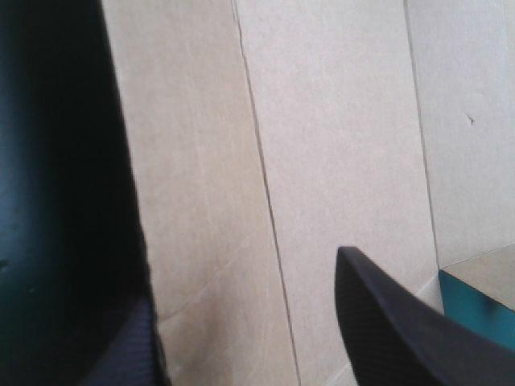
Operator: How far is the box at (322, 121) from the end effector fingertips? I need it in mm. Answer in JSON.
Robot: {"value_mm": 125}
